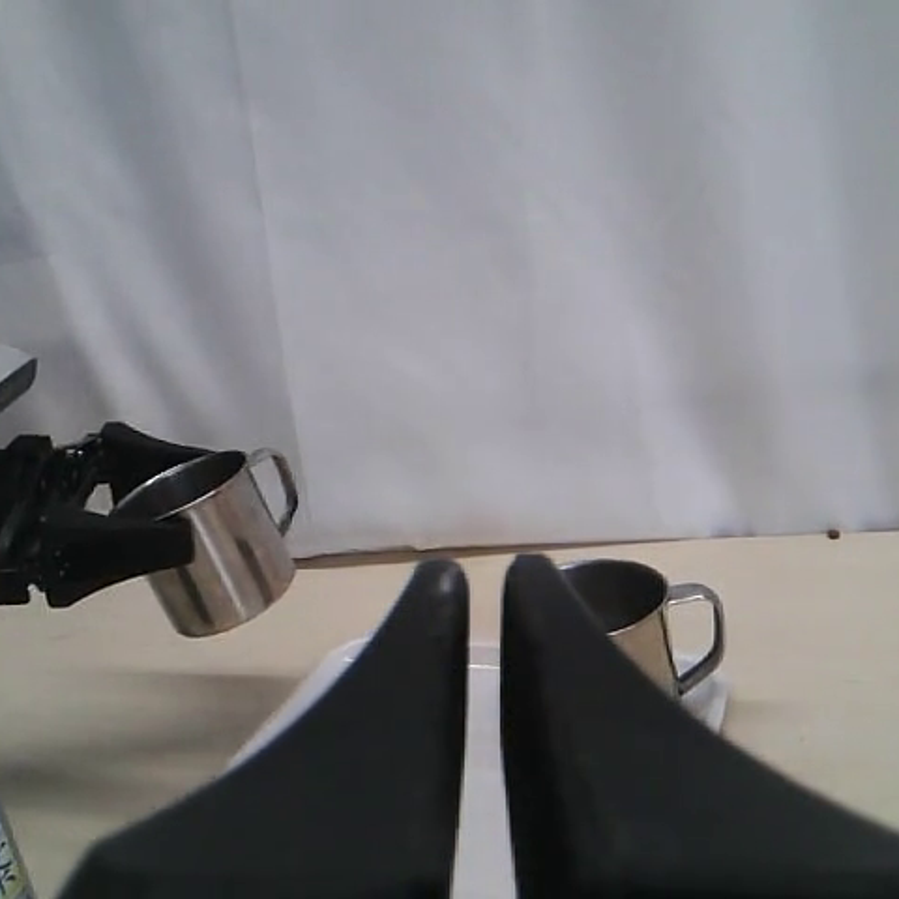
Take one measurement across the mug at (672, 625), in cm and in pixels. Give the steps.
Real size ≈ 7.8 cm
Edges: (607, 560), (714, 667)
Apparent size = √((714 - 607)² + (667 - 560)²) = 151 px
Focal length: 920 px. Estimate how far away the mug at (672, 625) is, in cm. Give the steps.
Distance from the camera = focal length · real size / apparent size = 920 · 7.8 / 151 = 47.5 cm
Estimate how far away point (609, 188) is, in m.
0.62
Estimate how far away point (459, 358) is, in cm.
68.9
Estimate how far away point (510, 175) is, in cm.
63.7
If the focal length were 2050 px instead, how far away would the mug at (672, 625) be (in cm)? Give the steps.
Distance from the camera = focal length · real size / apparent size = 2050 · 7.8 / 151 = 105.9 cm
